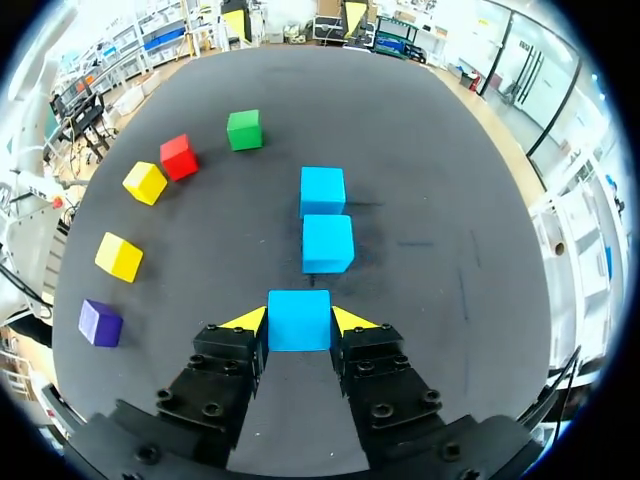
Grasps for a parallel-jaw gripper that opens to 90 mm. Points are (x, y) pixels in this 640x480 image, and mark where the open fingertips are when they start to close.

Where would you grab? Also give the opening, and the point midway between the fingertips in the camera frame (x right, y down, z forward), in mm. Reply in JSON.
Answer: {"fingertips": [[222, 139], [273, 132]], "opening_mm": 54, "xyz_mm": [-61, -101, 197]}

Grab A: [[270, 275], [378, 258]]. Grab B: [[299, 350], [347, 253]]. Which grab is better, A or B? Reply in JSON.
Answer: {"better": "A", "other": "finger_hits_object"}

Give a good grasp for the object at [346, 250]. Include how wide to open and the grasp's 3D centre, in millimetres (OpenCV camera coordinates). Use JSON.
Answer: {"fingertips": [[286, 250], [360, 251]], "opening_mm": 52, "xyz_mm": [13, 13, 146]}

